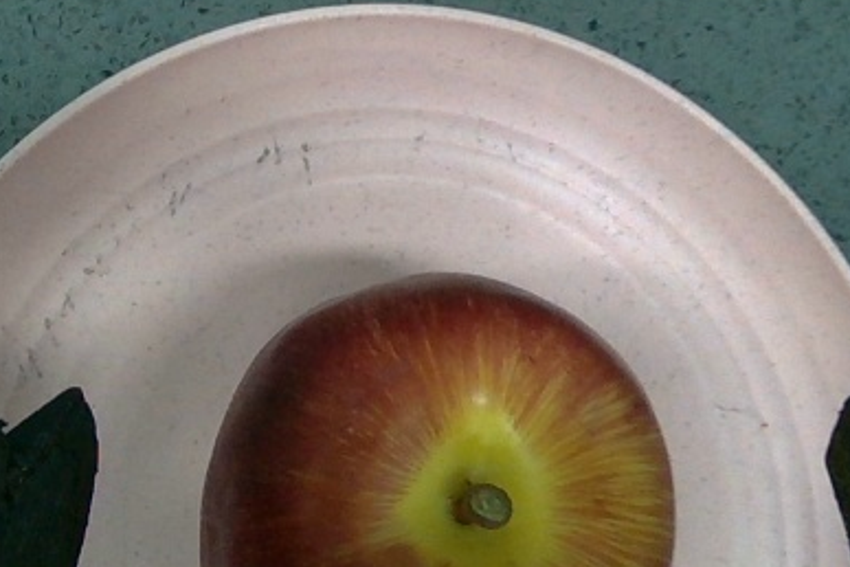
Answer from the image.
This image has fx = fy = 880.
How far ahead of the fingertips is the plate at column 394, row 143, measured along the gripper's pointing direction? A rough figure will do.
4 inches along the approach axis.
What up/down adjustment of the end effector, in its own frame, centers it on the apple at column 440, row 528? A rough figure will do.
It's 1 inch down.
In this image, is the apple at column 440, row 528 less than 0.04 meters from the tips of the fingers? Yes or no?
Yes.
